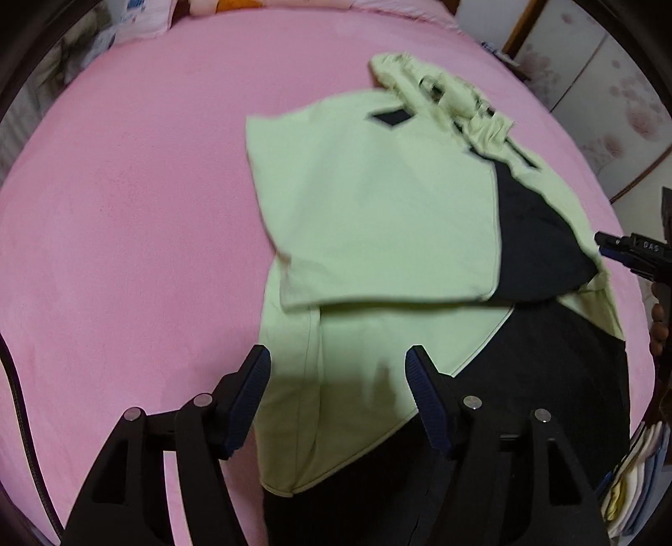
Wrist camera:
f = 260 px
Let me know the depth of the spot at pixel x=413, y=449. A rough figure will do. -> 15 cm.
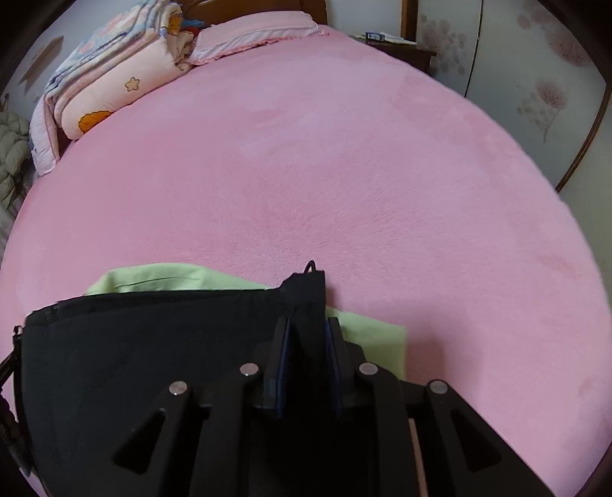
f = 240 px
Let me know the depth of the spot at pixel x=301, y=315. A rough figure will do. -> 14 cm.
